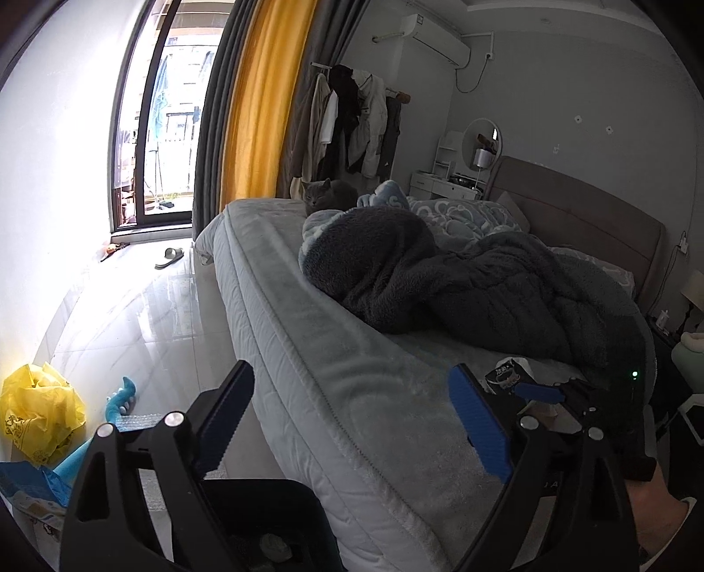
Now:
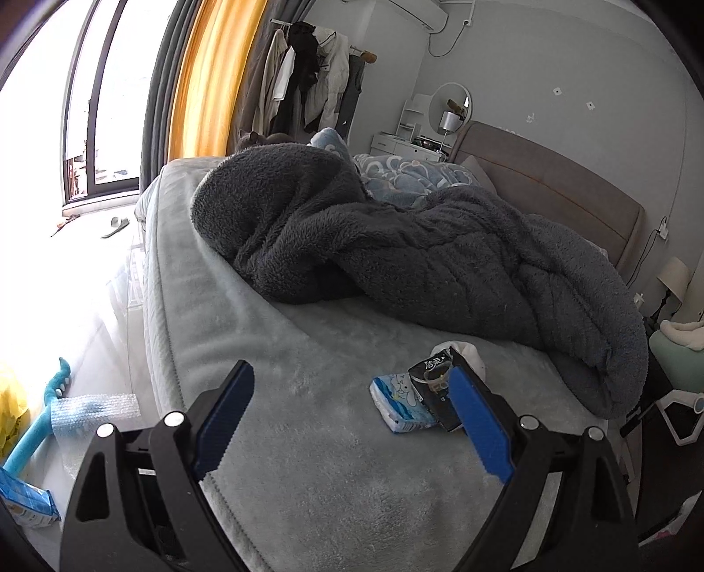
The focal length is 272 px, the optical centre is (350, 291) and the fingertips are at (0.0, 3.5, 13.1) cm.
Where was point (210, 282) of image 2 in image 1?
[325, 316]
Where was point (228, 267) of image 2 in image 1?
[338, 305]
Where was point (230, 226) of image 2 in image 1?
[344, 273]
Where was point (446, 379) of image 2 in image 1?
[510, 380]
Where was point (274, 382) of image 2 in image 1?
[399, 387]
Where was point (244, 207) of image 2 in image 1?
[358, 258]
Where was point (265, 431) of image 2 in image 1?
[401, 419]
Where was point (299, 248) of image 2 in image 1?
[408, 292]
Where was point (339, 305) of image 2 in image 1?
[426, 335]
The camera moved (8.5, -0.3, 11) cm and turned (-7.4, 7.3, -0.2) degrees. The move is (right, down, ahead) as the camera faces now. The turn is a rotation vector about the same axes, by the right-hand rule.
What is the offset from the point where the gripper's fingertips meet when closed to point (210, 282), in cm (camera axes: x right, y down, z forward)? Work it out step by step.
Same point in image 1: (325, 316)
Lens distortion: too large to triangulate
Estimated depth ≈ 31.4 cm
Right of the camera ≈ -17.8 cm
Down from the camera ≈ -1.2 cm
From the fingertips = (right, down, depth) - fingertips = (-17.8, -1.2, 31.4) - (0.0, 3.5, 13.1) = (-17.8, -4.7, 18.3) cm
Between the fingers? no
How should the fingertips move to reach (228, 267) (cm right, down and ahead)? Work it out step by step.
Same point in image 1: (338, 305)
Lens distortion: too large to triangulate
Estimated depth ≈ 32.9 cm
Right of the camera ≈ -15.9 cm
Down from the camera ≈ -3.2 cm
From the fingertips = (right, down, depth) - fingertips = (-15.9, -3.2, 32.9) - (0.0, 3.5, 13.1) = (-15.9, -6.7, 19.8) cm
Between the fingers? no
